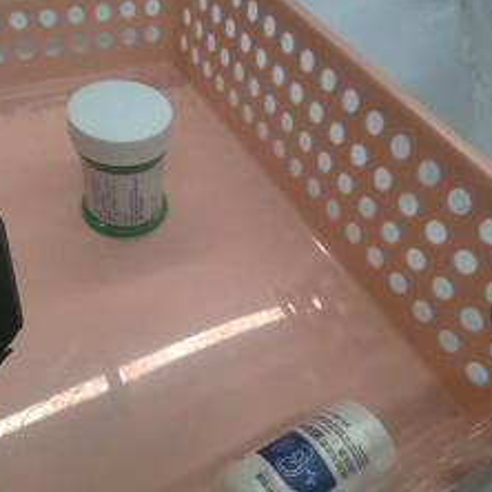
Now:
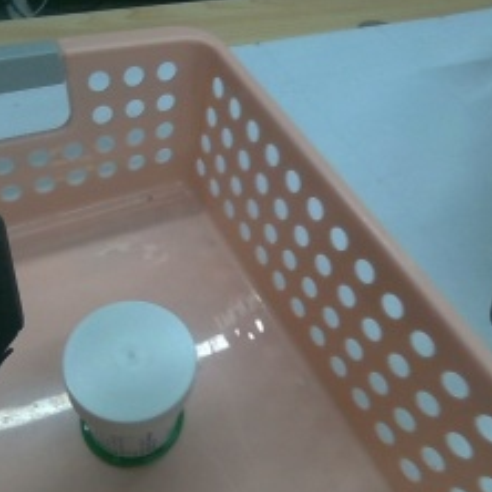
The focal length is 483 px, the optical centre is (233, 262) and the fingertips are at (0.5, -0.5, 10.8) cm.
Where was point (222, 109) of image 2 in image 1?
out of view
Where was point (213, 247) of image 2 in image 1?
[202, 114]
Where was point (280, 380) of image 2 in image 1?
[251, 191]
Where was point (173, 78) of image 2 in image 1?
out of view
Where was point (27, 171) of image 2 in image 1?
[38, 30]
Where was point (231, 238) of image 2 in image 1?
[220, 107]
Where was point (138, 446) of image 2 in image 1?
[128, 203]
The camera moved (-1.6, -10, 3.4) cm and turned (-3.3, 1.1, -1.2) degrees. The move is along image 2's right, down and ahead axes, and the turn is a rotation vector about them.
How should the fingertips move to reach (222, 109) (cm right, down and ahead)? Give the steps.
Match in image 1: out of view, so can't triangulate
Estimated depth: about 21.1 cm
Right of the camera = (x - centre x) * depth / focal length = (222 - 233) * 21.1 / 483 = -0.5 cm
Down from the camera = (y - centre y) * depth / focal length = (109 - 262) * 21.1 / 483 = -6.7 cm
Offset = (right, down, depth) - fingertips = (-0.5, -6.7, 21.1) - (0.5, -0.5, 10.8) = (-1.0, -6.2, 10.3) cm
Would the fingertips close on that exact spot? no
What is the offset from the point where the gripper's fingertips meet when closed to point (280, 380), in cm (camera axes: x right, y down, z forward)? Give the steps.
Match in image 1: (251, 191)
Lens distortion: small
With the camera's turn undone = (251, 191) rotated by (3.3, -1.1, 1.2) degrees = (244, 163)
Shift in y = 163 - 380 = -217 px
Pixels from centre = 163 - 262 = -99 px
Depth = (focal length * move down - pixels from centre * move ahead) / shift = (483 * (-10) - (-99) * 3.4) / (-217) = (-4830 - (-336.6)) / (-217) = -4493.4 / (-217) = 20.7 cm
Right of the camera = (x - centre x) * depth / focal length = (280 - 233) * 20.7 / 483 = 2.0 cm
Down from the camera = (y - centre y) * depth / focal length = (380 - 262) * 20.7 / 483 = 5.1 cm
Offset = (right, down, depth) - fingertips = (2.0, 5.1, 20.7) - (0.5, -0.5, 10.8) = (1.5, 5.6, 9.9) cm
Would the fingertips close on that exact spot? no
